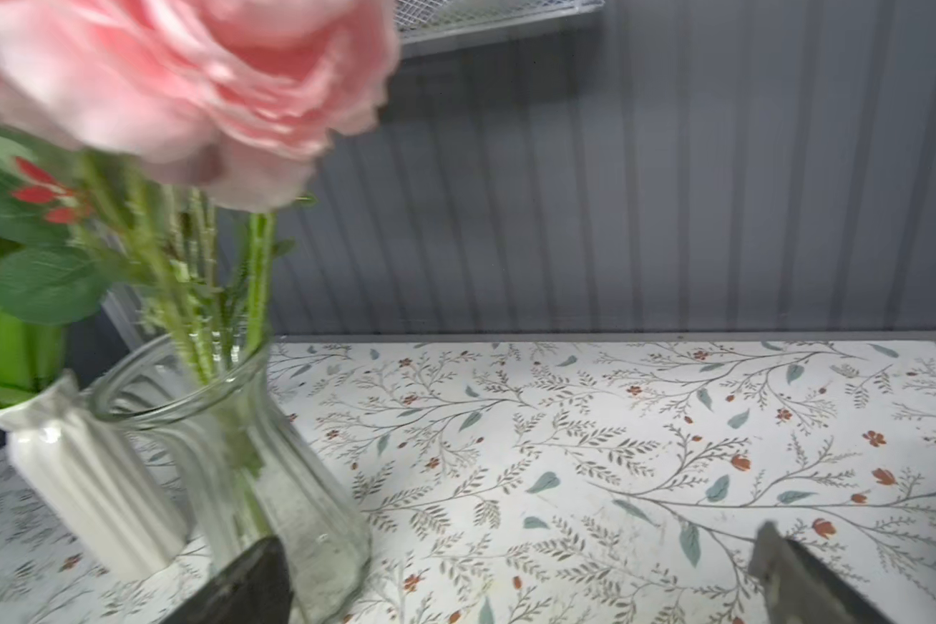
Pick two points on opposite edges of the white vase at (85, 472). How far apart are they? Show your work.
Actual span ~ 17.6 cm
Edges: (27, 401), (163, 568)
Span in pixels = sqrt((163 - 27)**2 + (568 - 401)**2) = 215 px
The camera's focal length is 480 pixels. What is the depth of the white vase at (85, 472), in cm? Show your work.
Depth = focal length * actual span / span in pixels = 480 * 17.6 / 215 = 39.3 cm
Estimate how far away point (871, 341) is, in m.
0.52
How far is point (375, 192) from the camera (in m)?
0.62
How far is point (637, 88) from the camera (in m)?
0.48
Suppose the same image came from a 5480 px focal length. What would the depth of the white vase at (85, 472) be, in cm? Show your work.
Depth = focal length * actual span / span in pixels = 5480 * 17.6 / 215 = 448.6 cm
